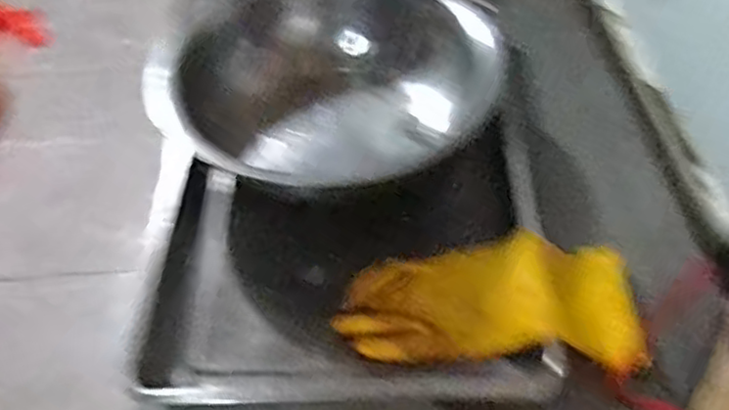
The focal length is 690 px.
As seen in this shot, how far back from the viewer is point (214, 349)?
2.287ft

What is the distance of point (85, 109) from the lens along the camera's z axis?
2.344 meters

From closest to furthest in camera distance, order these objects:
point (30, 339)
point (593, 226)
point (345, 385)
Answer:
point (345, 385) < point (593, 226) < point (30, 339)

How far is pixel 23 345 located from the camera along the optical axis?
1844 millimetres

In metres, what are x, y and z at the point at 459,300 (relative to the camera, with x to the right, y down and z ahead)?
(0.090, 0.091, 0.658)

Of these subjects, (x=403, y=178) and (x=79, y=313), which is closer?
(x=403, y=178)

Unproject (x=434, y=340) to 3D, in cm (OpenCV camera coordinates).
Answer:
(6.6, 12.7, 65.2)

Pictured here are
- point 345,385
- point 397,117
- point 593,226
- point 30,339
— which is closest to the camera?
point 345,385

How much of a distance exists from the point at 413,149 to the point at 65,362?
1441mm

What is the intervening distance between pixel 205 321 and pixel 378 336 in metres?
0.181

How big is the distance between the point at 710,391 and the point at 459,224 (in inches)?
14.84

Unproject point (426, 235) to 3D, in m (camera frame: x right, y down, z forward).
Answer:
(0.076, 0.037, 0.853)

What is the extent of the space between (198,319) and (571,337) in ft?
1.213

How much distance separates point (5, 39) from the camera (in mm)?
2492

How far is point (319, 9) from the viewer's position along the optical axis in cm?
91.7

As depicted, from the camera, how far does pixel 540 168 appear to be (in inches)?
33.03

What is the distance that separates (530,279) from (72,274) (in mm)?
1592

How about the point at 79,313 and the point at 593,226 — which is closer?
the point at 593,226

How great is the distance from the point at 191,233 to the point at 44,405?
52.71 inches

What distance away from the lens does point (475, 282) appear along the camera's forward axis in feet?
2.162

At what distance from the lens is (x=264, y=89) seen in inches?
36.64

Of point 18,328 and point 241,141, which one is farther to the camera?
point 18,328

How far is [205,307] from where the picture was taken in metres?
0.715
